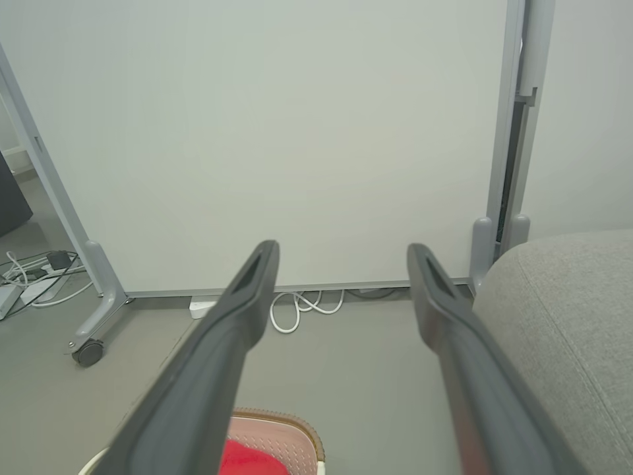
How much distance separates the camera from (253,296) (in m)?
0.085

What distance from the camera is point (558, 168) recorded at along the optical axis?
60.8cm

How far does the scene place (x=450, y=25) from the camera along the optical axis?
0.523 meters

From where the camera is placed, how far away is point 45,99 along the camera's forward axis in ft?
2.296

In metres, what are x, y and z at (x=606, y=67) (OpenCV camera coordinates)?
(0.518, -0.305, 0.508)

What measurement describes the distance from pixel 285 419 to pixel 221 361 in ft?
1.449

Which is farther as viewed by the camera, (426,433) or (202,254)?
(202,254)

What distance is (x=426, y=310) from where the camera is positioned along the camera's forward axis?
8.2cm

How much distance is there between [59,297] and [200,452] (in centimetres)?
136.0

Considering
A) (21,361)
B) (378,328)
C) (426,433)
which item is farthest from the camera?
(21,361)

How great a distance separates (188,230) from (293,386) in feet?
1.431

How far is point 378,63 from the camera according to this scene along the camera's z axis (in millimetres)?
571

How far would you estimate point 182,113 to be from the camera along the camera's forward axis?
2.198 feet

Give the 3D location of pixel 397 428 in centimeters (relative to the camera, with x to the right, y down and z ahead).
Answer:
(14.3, 34.1, 56.0)

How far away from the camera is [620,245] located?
0.343 metres

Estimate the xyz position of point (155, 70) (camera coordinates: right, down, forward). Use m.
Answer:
(-0.309, -0.322, 0.637)

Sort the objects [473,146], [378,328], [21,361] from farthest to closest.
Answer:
1. [21,361]
2. [378,328]
3. [473,146]

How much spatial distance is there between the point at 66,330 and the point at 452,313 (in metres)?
1.187

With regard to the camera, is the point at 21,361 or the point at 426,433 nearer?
the point at 426,433

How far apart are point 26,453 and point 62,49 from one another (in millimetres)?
790

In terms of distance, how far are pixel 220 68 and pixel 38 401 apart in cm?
82.8

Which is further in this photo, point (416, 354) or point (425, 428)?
point (416, 354)

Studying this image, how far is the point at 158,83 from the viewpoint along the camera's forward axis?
25.51 inches
